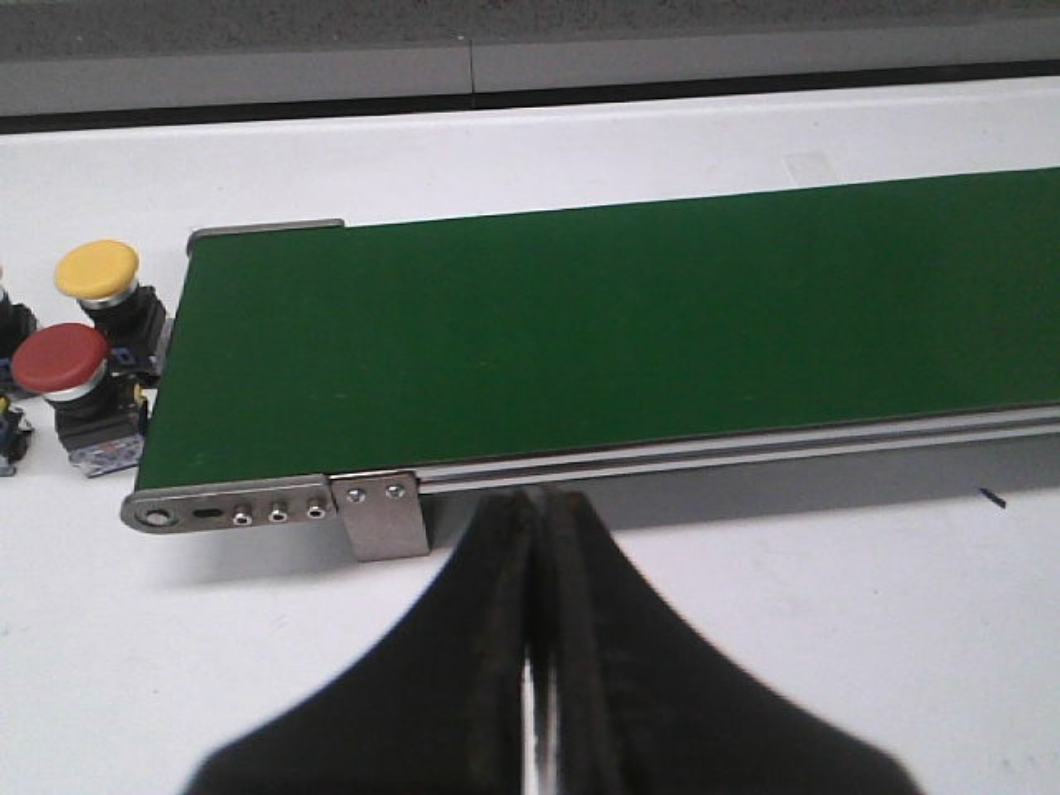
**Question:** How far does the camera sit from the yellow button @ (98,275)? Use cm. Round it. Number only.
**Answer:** 39

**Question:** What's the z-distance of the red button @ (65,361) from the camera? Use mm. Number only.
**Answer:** 356

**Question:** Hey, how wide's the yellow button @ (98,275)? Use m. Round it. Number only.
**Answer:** 0.04

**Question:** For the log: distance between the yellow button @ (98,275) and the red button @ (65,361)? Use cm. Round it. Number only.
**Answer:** 5

